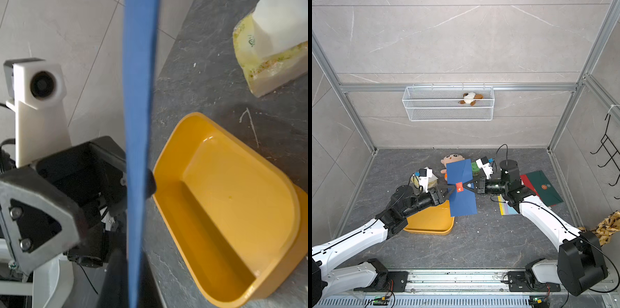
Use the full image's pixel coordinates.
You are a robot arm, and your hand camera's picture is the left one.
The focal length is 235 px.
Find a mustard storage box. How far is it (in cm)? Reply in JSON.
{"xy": [227, 207], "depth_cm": 36.1}
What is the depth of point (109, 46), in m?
0.700
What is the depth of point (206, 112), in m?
0.471
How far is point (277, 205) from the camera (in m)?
0.298
